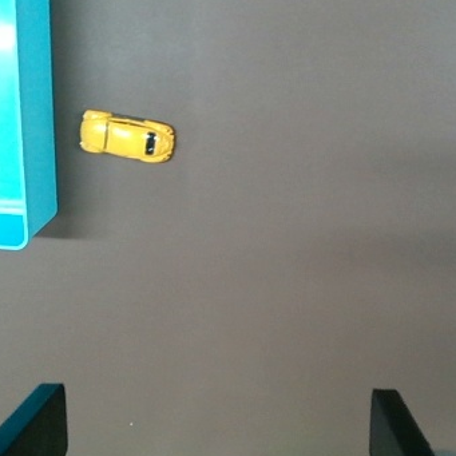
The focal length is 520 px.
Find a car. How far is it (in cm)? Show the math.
Location: (129, 139)
Opposite edges: (81, 129), (174, 145)
Size in the image = √((174 − 81)² + (145 − 129)²) = 94 px
Real size ≈ 10.6 cm
Depth = focal length × real size / size in the image = 520 × 10.6 / 94 = 58.6 cm
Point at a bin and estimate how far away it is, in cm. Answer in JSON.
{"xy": [35, 96], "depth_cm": 54.7}
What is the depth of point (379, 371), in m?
0.666
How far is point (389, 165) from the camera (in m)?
0.602
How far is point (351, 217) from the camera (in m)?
0.618
